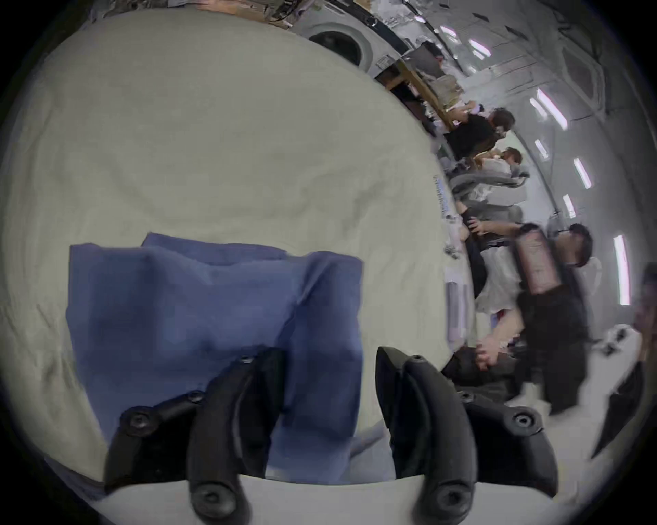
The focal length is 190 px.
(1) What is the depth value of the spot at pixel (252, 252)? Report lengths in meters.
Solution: 0.164 m or so.
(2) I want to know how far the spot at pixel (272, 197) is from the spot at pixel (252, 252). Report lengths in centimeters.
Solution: Looks like 6.7 cm.
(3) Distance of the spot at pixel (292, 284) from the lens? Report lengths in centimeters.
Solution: 15.5 cm.
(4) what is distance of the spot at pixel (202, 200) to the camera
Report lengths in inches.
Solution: Looks like 5.7 in.
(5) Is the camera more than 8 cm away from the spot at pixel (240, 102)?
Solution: yep
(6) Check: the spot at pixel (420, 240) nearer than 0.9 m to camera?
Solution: yep
